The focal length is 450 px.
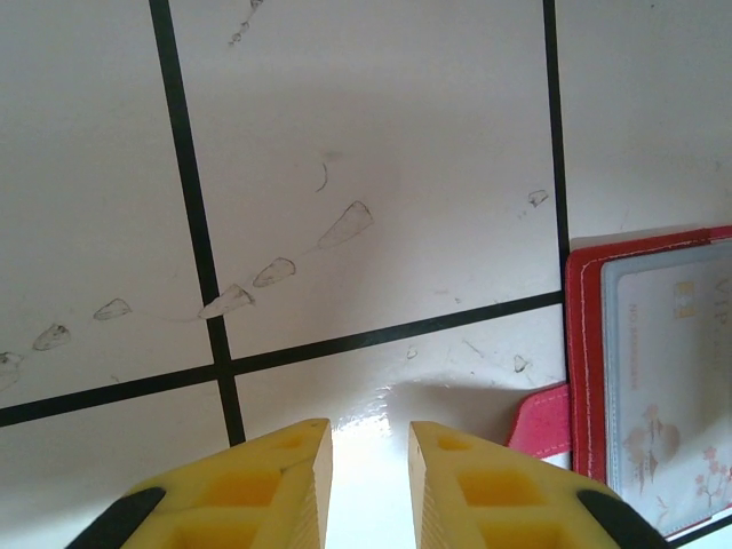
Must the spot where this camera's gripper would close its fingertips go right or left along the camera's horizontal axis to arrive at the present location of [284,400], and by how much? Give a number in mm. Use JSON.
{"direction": "left", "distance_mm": 21}

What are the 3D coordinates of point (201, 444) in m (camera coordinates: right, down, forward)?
(-0.039, 0.040, 0.107)

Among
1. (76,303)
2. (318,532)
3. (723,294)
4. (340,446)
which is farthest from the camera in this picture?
(723,294)

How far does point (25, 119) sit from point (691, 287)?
0.597ft

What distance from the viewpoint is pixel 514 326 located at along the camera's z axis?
0.131 metres

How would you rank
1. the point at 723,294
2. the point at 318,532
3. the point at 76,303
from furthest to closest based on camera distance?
1. the point at 723,294
2. the point at 76,303
3. the point at 318,532

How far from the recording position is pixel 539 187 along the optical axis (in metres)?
0.128

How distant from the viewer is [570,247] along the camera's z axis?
134 millimetres

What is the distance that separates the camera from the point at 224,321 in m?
0.106

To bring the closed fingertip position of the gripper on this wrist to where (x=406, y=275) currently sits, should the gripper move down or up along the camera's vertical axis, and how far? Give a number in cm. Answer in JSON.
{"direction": "up", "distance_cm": 3.5}

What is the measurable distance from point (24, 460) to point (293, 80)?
102mm

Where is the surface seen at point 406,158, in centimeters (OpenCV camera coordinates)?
(1.1, -3.0, 11.5)

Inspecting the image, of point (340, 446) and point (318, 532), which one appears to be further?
point (340, 446)

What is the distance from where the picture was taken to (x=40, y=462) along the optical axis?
0.319 feet

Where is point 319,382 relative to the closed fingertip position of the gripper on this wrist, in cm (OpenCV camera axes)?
(-1.3, -0.7, 2.1)

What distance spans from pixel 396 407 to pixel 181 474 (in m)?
0.065

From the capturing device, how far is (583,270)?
131mm

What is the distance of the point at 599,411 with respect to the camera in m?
0.136

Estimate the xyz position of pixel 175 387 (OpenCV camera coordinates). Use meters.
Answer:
(-0.044, 0.025, 0.104)

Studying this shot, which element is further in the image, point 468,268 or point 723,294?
point 723,294

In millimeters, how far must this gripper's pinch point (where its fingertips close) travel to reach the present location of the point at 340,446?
28

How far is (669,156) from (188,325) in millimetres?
151

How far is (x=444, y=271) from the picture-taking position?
12.2cm

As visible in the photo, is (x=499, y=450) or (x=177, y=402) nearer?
(x=499, y=450)

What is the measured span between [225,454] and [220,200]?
0.056m

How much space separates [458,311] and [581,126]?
0.065m

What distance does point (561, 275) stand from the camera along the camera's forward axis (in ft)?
0.439
